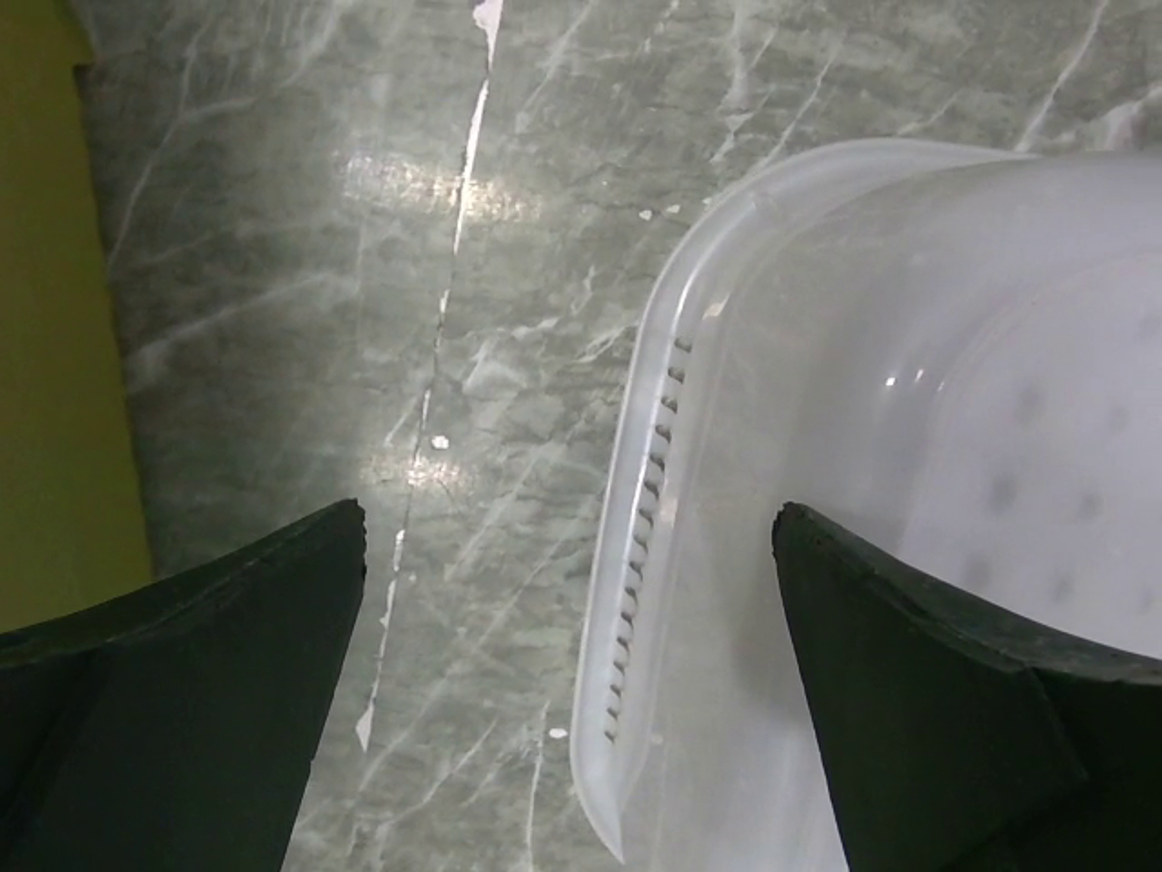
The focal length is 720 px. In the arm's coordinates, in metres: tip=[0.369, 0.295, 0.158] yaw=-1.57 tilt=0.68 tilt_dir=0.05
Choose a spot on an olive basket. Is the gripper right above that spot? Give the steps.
Olive basket: at (40, 364)
Where the gripper would land: (599, 409)
Gap right in the picture ≈ -0.170 m
Gap up in the picture ≈ 0.026 m
Picture right, in the arm's axes = (cos(yaw), sin(yaw)) = (cos(-1.57), sin(-1.57)) = (0.001, -1.000)
Picture up, in the arm's axes = (-sin(yaw), cos(yaw)) = (1.000, 0.001)
Move = gap right × picture right + gap up × picture up = -0.170 × (0.001, -1.000) + 0.026 × (1.000, 0.001) = (0.026, 0.170) m
Goal = tip + move = (0.369, 0.295) + (0.026, 0.170) = (0.395, 0.465) m
Distance to move = √(0.026² + 0.170²) = 0.172 m
Lined up (within 0.02 m)? 0.172 ≥ 0.02, so no
